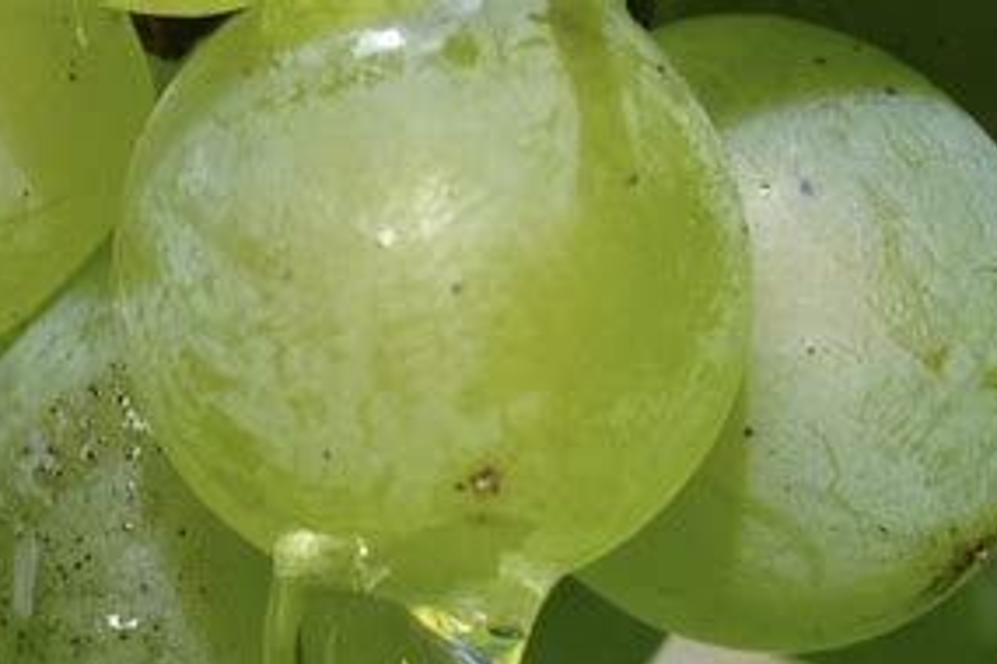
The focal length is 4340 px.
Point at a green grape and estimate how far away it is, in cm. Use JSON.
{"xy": [858, 354], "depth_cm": 10.8}
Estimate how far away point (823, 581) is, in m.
0.112
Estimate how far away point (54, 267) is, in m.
0.113
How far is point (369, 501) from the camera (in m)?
0.101
